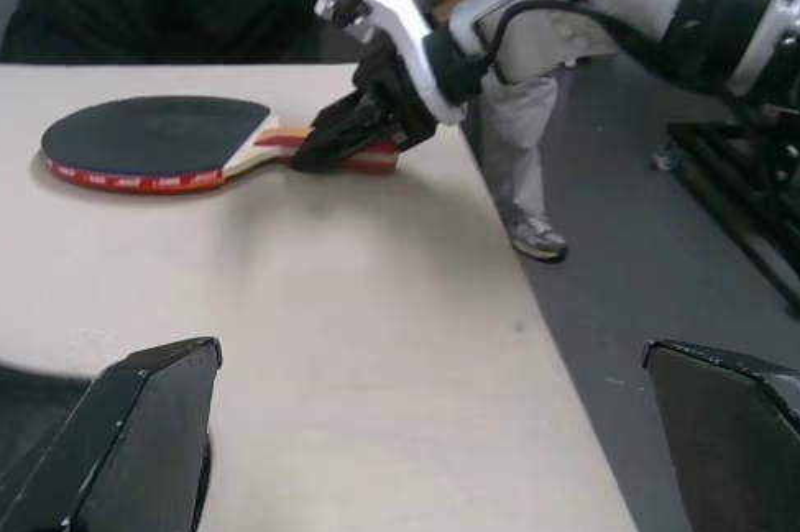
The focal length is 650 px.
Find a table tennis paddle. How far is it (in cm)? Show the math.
Location: (142, 145)
Opposite edges: (41, 145), (299, 145)
Apparent size = 299 − 41 = 258 px
Physical size ≈ 17.8 cm
Distance = focal length × physical size ÷ apparent size = 650 × 17.8 ÷ 258 = 44.8 cm
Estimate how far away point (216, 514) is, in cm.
23.7
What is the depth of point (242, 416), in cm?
27.4
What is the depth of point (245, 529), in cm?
23.4
